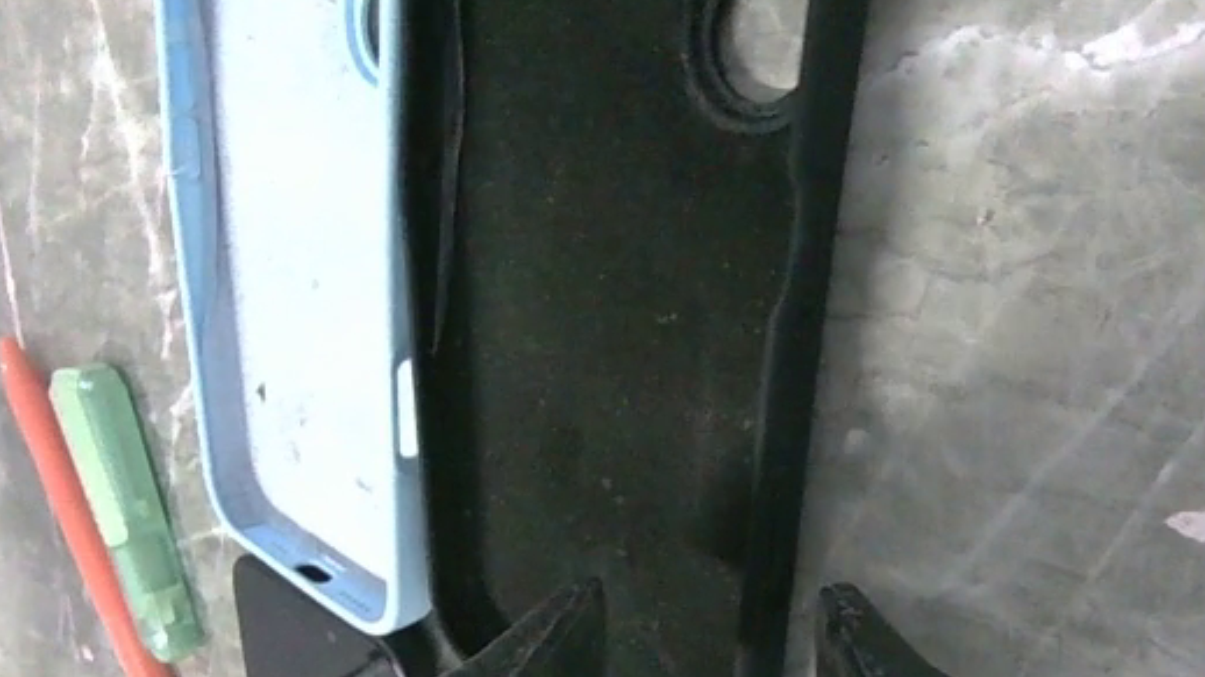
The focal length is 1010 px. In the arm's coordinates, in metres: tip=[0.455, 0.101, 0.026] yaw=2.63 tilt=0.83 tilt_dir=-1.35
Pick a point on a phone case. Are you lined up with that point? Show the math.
Phone case: at (277, 5)
Where the gripper would land if lowered straight down: (743, 587)
Gap right in the image ≈ -0.106 m
Gap up in the image ≈ 0.092 m
Image right, in the arm's axes = (cos(yaw), sin(yaw)) = (cos(2.63), sin(2.63)) = (-0.872, 0.490)
Image up, in the arm's axes = (-sin(yaw), cos(yaw)) = (-0.490, -0.872)
Move = gap right * image right + gap up * image up = -0.106 * (-0.872, 0.490) + 0.092 * (-0.490, -0.872) = (0.047, -0.132) m
Goal = tip + move = (0.455, 0.101) + (0.047, -0.132) = (0.502, -0.031) m
Length of the move = sqrt(0.047^2 + (-0.132)^2) = 0.140 m
Lined up (within 0.02 m)? 0.140 >= 0.02, so no
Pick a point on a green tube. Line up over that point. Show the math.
Green tube: at (84, 389)
Where the gripper would land if lowered straight down: (743, 587)
Gap right in the image ≈ -0.208 m
Gap up in the image ≈ 0.008 m
Image right, in the arm's axes = (cos(yaw), sin(yaw)) = (cos(2.63), sin(2.63)) = (-0.872, 0.490)
Image up, in the arm's axes = (-sin(yaw), cos(yaw)) = (-0.490, -0.872)
Move = gap right * image right + gap up * image up = -0.208 * (-0.872, 0.490) + 0.008 * (-0.490, -0.872) = (0.177, -0.109) m
Goal = tip + move = (0.455, 0.101) + (0.177, -0.109) = (0.632, -0.008) m
Length of the move = sqrt(0.177^2 + (-0.109)^2) = 0.208 m
Lined up before moving (within 0.02 m)? 0.208 >= 0.02, so no
